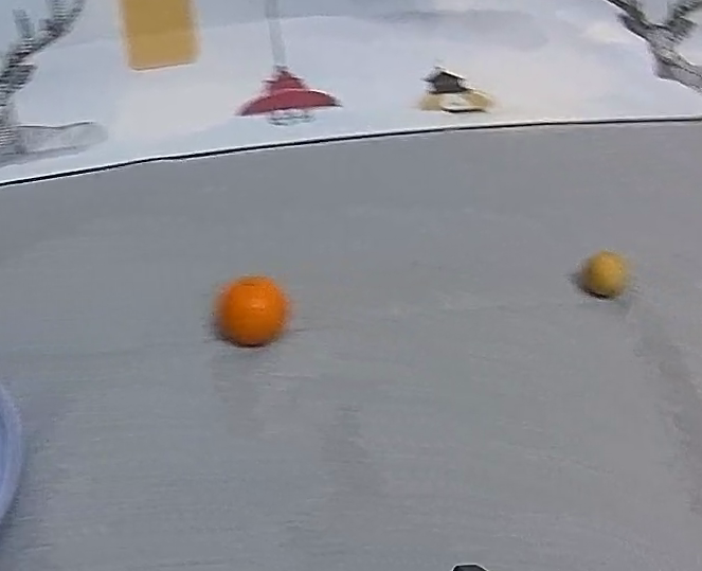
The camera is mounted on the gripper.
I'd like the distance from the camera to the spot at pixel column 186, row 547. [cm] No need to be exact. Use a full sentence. The spot at pixel column 186, row 547 is at a depth of 32 centimeters.
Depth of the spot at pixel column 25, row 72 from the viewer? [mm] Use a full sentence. The estimated depth of the spot at pixel column 25, row 72 from the camera is 639 millimeters.
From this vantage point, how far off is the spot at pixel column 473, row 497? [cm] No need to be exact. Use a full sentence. Relative to the camera, the spot at pixel column 473, row 497 sits at a depth of 34 centimeters.
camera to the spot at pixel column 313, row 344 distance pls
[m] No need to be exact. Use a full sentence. From the viewpoint of this photo, the spot at pixel column 313, row 344 is 0.43 meters away.
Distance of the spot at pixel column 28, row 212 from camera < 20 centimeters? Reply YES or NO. NO.
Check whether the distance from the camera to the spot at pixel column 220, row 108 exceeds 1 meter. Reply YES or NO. NO.
